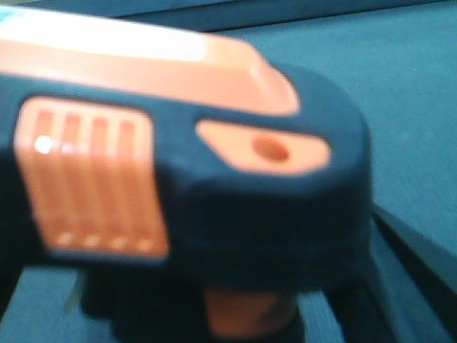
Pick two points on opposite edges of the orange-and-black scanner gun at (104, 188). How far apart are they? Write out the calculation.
Physical span ≈ 6.0 cm
Opposite edges: (87, 310), (128, 23)
Apparent span = √((128 - 87)² + (310 - 23)²) = 290 px
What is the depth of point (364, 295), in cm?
10.0
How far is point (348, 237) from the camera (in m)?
0.077
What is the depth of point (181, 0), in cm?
68.3
